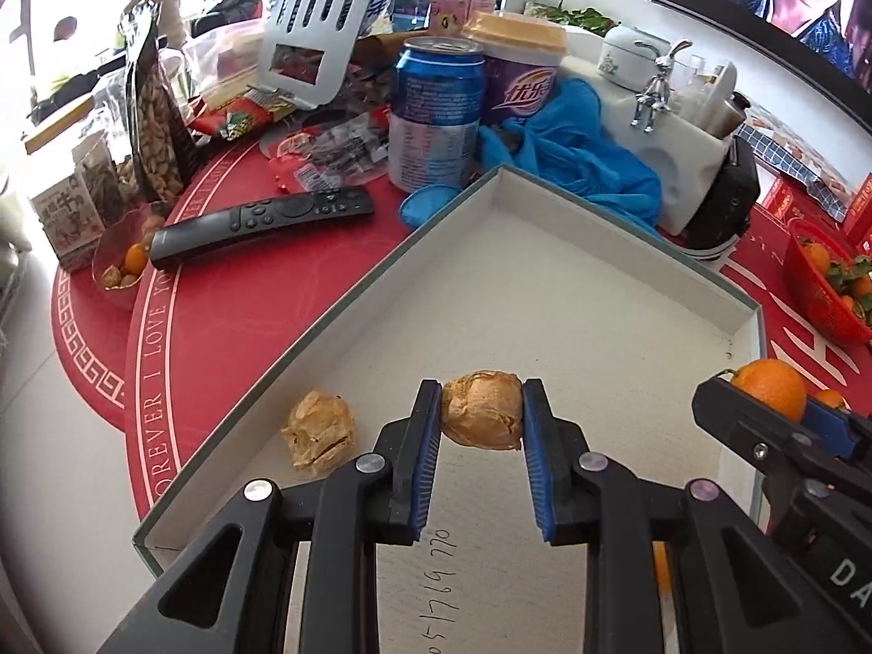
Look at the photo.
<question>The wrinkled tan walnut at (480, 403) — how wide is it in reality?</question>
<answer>24mm</answer>
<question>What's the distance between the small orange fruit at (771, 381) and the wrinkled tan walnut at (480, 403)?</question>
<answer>99mm</answer>
